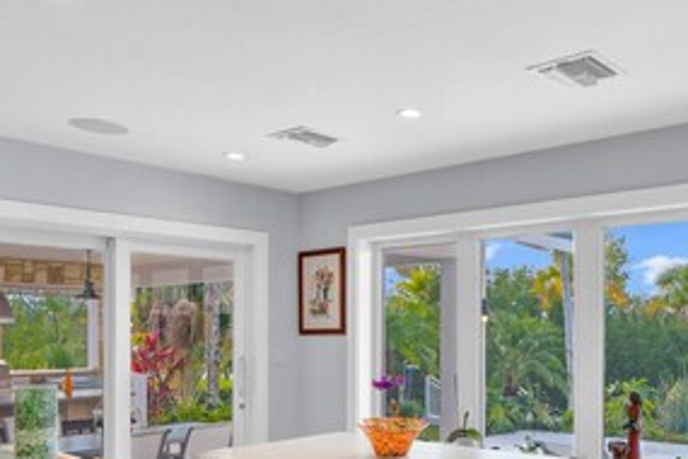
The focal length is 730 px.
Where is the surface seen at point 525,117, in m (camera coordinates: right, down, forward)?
(0.86, -0.52, 3.43)

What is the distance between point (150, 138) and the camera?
4.21 metres

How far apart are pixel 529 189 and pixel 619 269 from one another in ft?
2.23

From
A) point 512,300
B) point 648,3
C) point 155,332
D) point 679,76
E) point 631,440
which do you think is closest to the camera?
point 648,3

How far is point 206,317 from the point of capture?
17.3 feet

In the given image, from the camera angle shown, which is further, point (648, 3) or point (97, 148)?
point (97, 148)

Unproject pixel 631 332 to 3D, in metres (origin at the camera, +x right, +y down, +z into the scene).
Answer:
(1.50, 0.53, 3.59)

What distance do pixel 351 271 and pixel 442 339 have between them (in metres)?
0.81

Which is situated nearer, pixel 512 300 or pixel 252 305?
pixel 512 300

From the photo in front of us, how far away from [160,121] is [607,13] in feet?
7.49

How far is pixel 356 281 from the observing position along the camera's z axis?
5.03 m

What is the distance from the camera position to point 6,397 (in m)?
4.34

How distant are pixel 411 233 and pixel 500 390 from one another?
3.74 feet

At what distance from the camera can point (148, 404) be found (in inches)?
194

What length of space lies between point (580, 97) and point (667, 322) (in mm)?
1235

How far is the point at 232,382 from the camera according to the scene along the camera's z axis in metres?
5.24

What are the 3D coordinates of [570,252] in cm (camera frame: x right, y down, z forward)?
(126, 12, 395)

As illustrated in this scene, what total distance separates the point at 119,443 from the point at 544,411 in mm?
2551

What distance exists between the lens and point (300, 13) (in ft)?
8.36

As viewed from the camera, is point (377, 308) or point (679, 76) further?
point (377, 308)

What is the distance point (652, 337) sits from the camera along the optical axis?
3.48 metres

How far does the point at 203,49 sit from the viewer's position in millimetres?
2920

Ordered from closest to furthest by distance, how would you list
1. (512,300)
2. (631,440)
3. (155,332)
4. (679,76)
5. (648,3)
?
(648,3)
(679,76)
(631,440)
(512,300)
(155,332)
